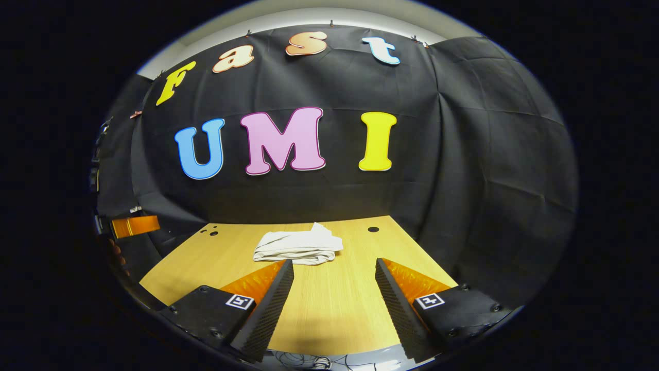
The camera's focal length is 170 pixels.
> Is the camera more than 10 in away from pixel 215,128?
yes
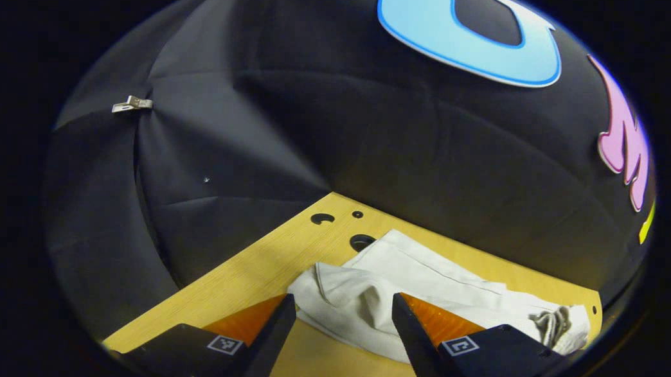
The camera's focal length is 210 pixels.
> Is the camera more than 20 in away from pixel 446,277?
no
